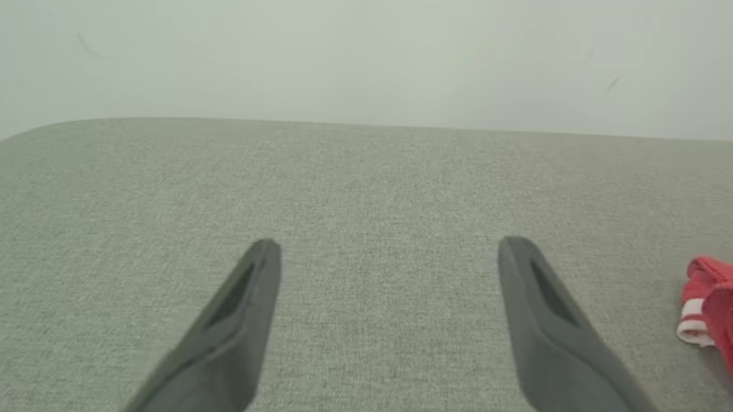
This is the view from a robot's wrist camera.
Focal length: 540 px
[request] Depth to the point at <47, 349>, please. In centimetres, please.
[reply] The depth is 23.2 centimetres.
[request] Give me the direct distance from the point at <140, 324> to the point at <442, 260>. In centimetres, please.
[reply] About 14.9 centimetres.
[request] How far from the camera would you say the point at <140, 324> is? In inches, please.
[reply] It's 9.6 inches away.
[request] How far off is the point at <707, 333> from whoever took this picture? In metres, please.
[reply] About 0.230 metres.
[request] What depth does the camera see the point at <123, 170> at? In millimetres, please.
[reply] It's about 378 millimetres away.
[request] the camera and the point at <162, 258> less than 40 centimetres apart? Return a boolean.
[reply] True
